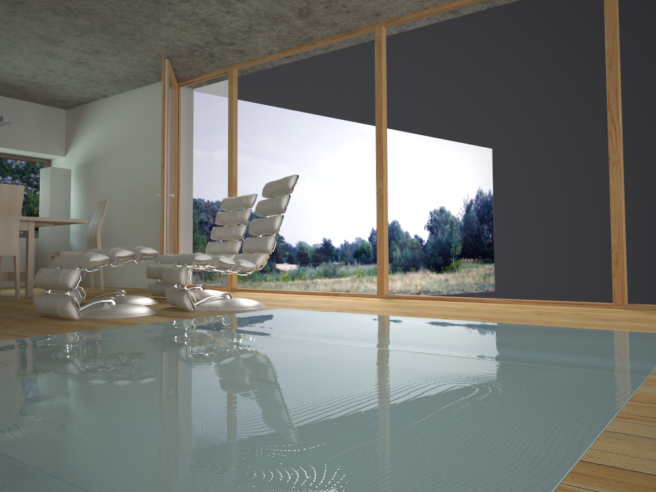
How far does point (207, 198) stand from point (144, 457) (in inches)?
797

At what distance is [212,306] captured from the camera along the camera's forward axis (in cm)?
392

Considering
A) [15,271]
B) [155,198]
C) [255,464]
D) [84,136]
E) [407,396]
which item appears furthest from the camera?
[84,136]

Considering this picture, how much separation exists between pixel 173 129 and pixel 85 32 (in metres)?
1.43

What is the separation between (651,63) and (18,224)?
5.23 m

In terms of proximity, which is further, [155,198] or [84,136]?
[84,136]

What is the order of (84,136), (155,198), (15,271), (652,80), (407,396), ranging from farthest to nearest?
(84,136) → (155,198) → (15,271) → (652,80) → (407,396)

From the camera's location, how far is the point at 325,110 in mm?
5434

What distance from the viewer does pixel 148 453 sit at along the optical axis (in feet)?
3.44

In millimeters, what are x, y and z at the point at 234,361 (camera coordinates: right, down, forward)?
(-325, 460, 1968)

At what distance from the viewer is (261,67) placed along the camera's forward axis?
5.95 meters

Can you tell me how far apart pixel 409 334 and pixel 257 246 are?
5.99ft

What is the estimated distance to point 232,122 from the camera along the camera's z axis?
6149 mm

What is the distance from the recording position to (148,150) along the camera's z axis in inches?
268

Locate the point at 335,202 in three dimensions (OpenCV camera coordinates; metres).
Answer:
(0.07, -0.25, 5.32)

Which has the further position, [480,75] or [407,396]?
[480,75]

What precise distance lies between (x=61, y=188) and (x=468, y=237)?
549cm

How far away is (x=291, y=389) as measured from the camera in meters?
1.54

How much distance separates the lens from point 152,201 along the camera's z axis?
6732 mm

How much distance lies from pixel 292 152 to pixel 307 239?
89cm

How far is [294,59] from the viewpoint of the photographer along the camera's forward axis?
569 cm

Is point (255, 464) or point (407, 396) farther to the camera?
point (407, 396)

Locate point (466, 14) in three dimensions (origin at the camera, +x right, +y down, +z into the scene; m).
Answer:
(1.12, -1.74, 4.61)
